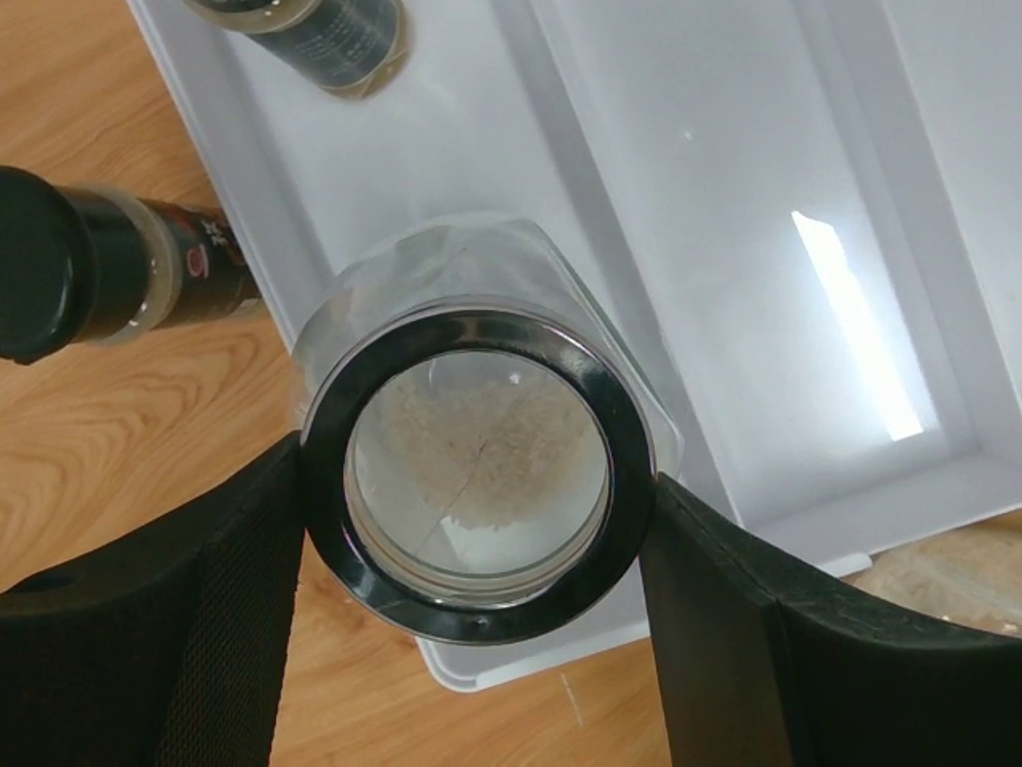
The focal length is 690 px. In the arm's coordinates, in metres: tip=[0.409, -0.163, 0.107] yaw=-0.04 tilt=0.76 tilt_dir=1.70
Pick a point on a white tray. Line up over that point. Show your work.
White tray: at (765, 240)
Going straight down, the gripper lands at: (492, 476)
Offset right in the image ~ 0.071 m
Offset up in the image ~ 0.059 m
Image right, in the arm's axes = (cos(yaw), sin(yaw)) = (cos(-0.04), sin(-0.04)) = (0.999, -0.040)
Image up, in the arm's axes = (-sin(yaw), cos(yaw)) = (0.040, 0.999)
Move = offset right * image right + offset up * image up = 0.071 * (0.999, -0.040) + 0.059 * (0.040, 0.999) = (0.073, 0.056) m
Target = tip + move = (0.409, -0.163) + (0.073, 0.056) = (0.482, -0.107) m
Length of the move = sqrt(0.073**2 + 0.056**2) = 0.092 m
Lined up to begin with (within 0.02 m)? 0.092 >= 0.02, so no
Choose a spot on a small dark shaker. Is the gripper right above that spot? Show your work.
Small dark shaker: at (47, 264)
Going straight down, the gripper lands at: (492, 476)
Offset right in the image ~ -0.092 m
Offset up in the image ~ 0.043 m
Image right, in the arm's axes = (cos(yaw), sin(yaw)) = (cos(-0.04), sin(-0.04)) = (0.999, -0.040)
Image up, in the arm's axes = (-sin(yaw), cos(yaw)) = (0.040, 0.999)
Move = offset right * image right + offset up * image up = -0.092 * (0.999, -0.040) + 0.043 * (0.040, 0.999) = (-0.090, 0.047) m
Target = tip + move = (0.409, -0.163) + (-0.090, 0.047) = (0.319, -0.116) m
Length of the move = sqrt((-0.090)**2 + 0.047**2) = 0.102 m
Lined up (within 0.02 m)? 0.102 >= 0.02, so no
